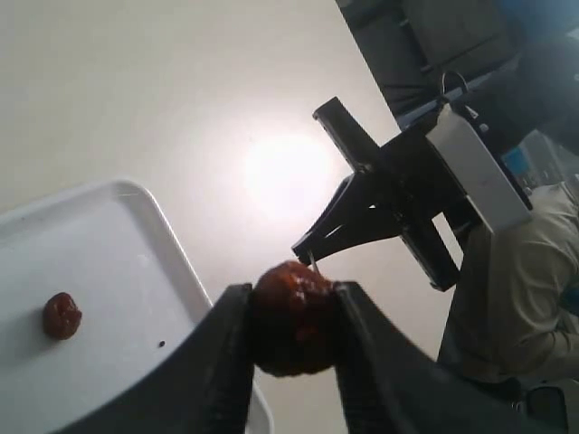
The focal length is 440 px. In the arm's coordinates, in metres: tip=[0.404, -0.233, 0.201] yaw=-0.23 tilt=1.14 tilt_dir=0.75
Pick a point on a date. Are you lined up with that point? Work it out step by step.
Date: at (294, 329)
Going straight down, the gripper lands at: (294, 315)
Offset right in the image ≈ -0.010 m
Offset up in the image ≈ -0.006 m
Image right, in the arm's axes = (cos(yaw), sin(yaw)) = (cos(-0.23), sin(-0.23)) = (0.974, -0.228)
Image up, in the arm's axes = (-sin(yaw), cos(yaw)) = (0.228, 0.974)
Move = offset right × image right + offset up × image up = -0.010 × (0.974, -0.228) + (-0.006) × (0.228, 0.974) = (-0.011, -0.004) m
New position = tip + move = (0.404, -0.233) + (-0.011, -0.004) = (0.393, -0.237) m
Length of the move = √((-0.011)² + (-0.004)²) = 0.012 m
Lined up (within 0.02 m)? 0.012 < 0.02, so yes
